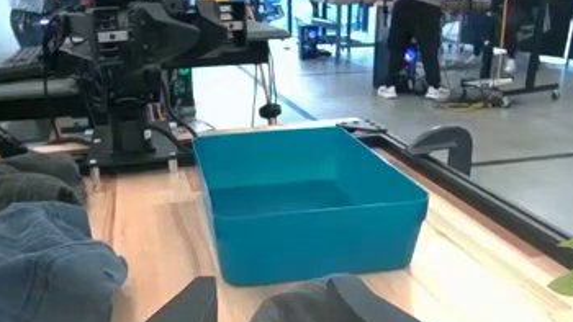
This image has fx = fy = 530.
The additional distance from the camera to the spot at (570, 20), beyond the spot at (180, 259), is 3884 mm.
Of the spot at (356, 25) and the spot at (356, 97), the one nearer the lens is the spot at (356, 97).
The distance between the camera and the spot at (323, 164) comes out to 673 mm.
